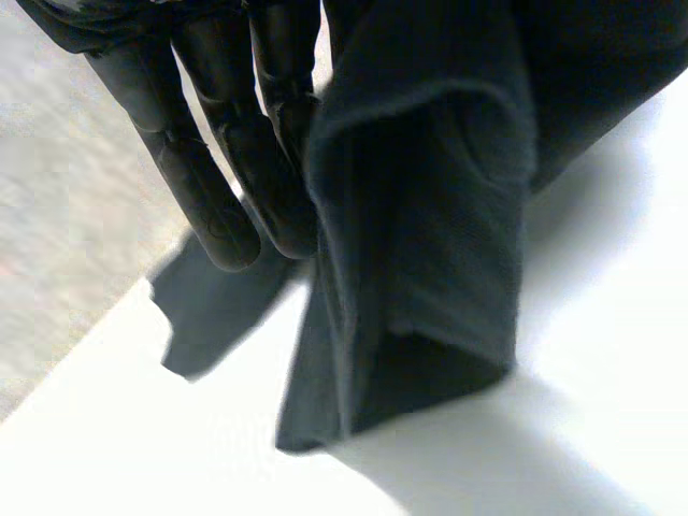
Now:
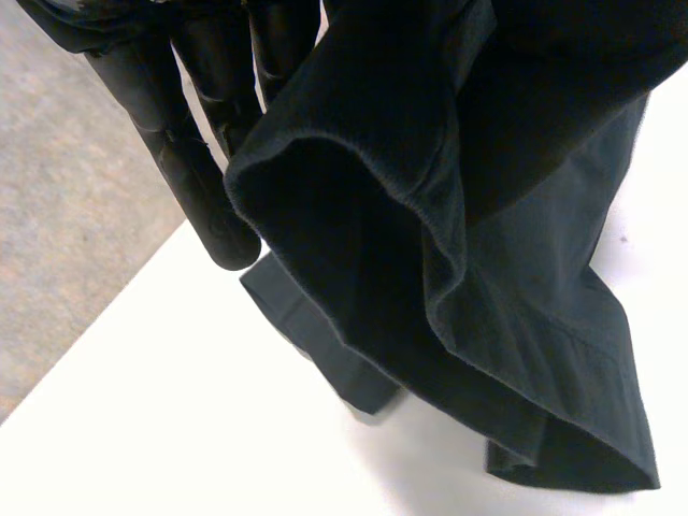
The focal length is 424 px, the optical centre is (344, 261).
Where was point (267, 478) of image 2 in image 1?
out of view
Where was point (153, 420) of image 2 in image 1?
[138, 435]
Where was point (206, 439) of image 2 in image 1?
[192, 459]
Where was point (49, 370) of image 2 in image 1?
[48, 379]
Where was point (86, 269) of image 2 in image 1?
[90, 271]
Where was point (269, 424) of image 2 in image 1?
[263, 442]
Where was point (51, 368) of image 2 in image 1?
[50, 376]
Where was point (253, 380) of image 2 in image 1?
[249, 389]
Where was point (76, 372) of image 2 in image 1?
[72, 381]
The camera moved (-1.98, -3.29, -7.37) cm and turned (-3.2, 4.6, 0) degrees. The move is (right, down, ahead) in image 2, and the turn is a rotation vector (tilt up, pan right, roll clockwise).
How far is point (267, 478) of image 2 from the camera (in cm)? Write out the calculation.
Same point in image 1: out of view, so can't triangulate
Estimated depth ≈ 39.2 cm
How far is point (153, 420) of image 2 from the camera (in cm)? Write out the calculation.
Same point in image 1: (138, 435)
Lens distortion: small
With the camera's turn undone = (138, 435) rotated by (3.2, -4.6, 0) degrees = (99, 415)
Parallax in x = 99 - 153 = -54 px
Pixels from centre = 99 - 344 = -245 px
Depth = (focal length × move right - pixels from centre × move ahead) / parallax = (424 × (-1.98) - (-245) × (-7.37)) / (-54) = (-839.52 - 1805.65) / (-54) = -2645.17 / (-54) = 49.0 cm
